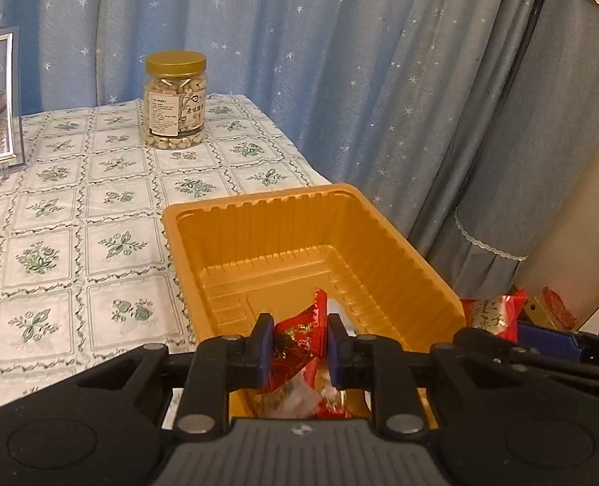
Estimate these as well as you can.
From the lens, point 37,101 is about 543mm away.
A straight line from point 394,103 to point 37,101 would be 1022mm long.
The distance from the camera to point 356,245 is 381mm.
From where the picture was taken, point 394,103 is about 1087mm away.
